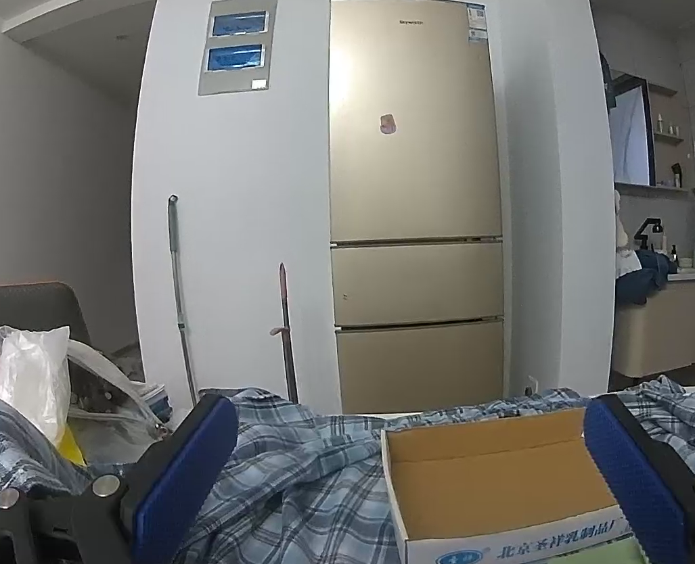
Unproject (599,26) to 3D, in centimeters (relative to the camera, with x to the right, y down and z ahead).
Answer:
(129.8, -140.3, 162.2)

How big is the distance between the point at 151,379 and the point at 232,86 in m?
1.362

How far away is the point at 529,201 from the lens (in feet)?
5.061

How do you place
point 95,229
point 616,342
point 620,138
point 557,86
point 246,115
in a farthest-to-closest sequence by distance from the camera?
1. point 95,229
2. point 620,138
3. point 246,115
4. point 616,342
5. point 557,86

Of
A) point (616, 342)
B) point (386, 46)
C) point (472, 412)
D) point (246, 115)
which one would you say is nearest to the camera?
point (472, 412)

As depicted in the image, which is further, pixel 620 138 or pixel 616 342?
pixel 620 138

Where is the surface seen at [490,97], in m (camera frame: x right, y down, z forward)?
(0.440, -0.592, 1.173)

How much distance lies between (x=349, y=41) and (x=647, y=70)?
1758 mm

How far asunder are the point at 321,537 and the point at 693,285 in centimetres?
173.9

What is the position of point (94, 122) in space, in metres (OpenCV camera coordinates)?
(-2.283, -1.351, 2.976)

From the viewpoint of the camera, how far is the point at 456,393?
125.3cm

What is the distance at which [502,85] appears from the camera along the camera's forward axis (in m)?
1.680

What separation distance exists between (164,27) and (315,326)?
1625mm

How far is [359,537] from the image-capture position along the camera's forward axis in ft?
0.957

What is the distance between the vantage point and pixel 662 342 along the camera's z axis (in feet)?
4.284

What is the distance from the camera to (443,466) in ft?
1.276

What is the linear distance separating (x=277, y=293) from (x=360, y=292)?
606 mm

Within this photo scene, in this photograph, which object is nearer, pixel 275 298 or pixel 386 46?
pixel 386 46

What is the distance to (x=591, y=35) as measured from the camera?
1.212 meters

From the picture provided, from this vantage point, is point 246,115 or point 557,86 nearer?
point 557,86

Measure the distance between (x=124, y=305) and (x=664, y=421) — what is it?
4020 millimetres

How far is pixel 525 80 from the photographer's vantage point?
146.0cm

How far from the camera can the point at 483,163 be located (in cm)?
119.2
